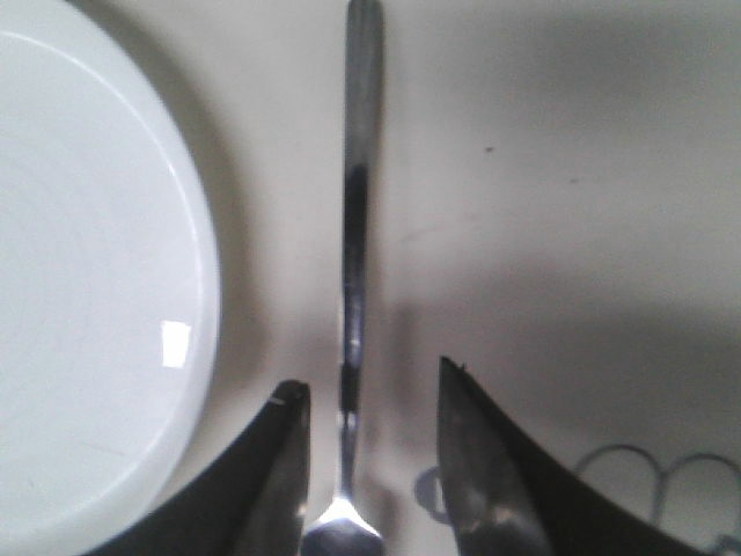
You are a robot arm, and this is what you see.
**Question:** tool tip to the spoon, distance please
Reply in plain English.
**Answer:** I estimate 57 millimetres.

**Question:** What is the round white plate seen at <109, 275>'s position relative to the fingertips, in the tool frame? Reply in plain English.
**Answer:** It needs 80 millimetres left, 8 millimetres up and 60 millimetres forward.

